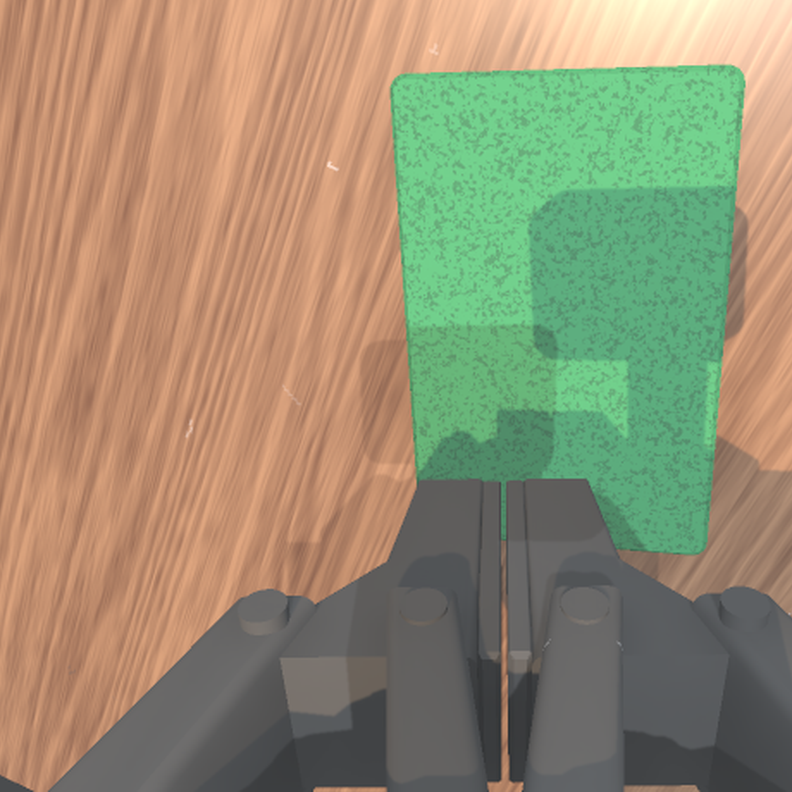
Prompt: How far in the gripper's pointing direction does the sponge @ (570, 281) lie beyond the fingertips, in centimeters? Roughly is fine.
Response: around 6 centimeters

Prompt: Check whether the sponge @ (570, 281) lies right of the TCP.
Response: yes

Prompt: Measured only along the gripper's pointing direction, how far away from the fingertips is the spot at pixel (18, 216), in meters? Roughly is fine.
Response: around 0.12 meters

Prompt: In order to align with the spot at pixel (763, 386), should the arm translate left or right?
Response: right

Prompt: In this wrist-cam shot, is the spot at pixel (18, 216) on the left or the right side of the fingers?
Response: left

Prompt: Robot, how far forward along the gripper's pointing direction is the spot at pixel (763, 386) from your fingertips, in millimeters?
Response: around 79 millimeters

